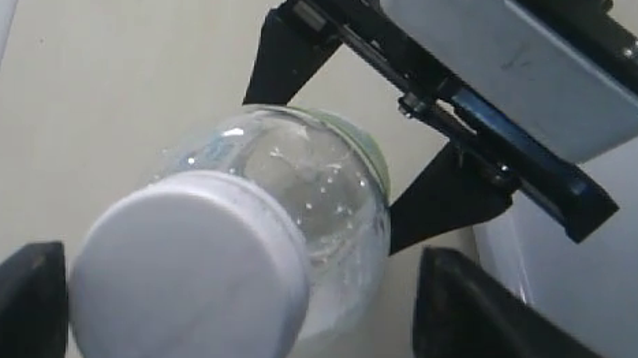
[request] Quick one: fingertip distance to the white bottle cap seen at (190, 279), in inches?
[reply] 0.7
